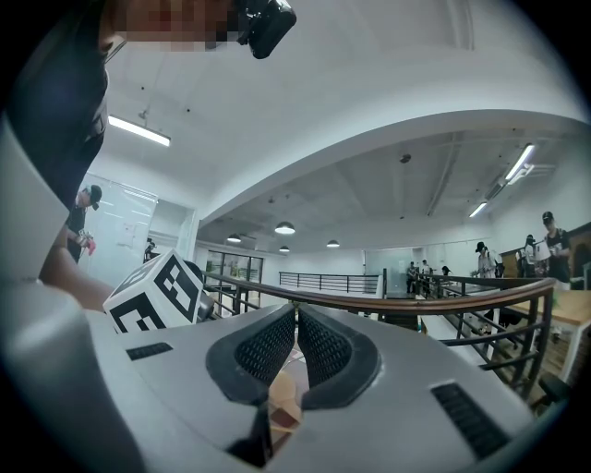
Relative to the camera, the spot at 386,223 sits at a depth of 528 centimetres.
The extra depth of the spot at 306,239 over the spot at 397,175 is 426 centimetres.
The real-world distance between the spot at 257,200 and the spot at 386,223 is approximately 522 centimetres.
